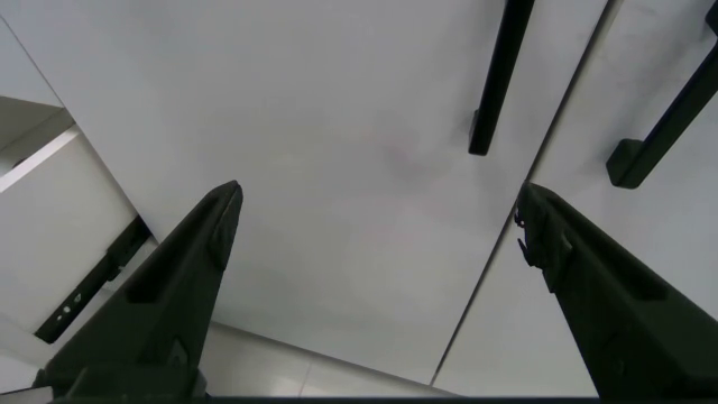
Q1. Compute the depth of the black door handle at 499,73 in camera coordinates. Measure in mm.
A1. 183 millimeters

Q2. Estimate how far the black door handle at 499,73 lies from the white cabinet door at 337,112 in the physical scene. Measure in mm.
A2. 106 millimeters

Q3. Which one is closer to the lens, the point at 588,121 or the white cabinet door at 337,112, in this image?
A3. the point at 588,121

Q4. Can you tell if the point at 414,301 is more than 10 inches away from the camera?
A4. yes

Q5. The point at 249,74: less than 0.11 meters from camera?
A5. no

